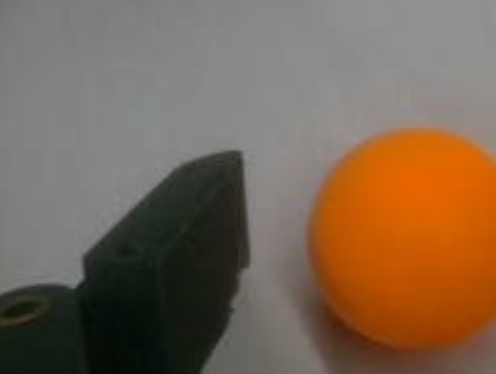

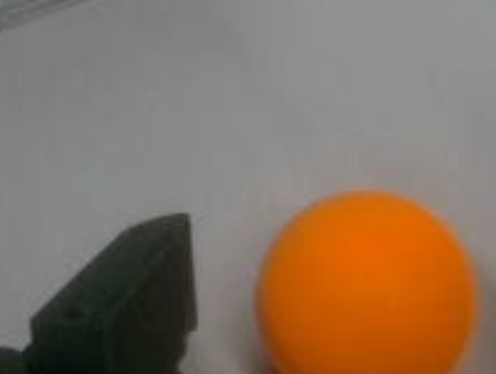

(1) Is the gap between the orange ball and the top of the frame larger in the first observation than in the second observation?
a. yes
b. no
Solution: b. no
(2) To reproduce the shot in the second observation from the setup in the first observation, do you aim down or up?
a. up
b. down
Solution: a. up
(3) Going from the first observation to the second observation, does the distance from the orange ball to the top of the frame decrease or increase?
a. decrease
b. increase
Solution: b. increase
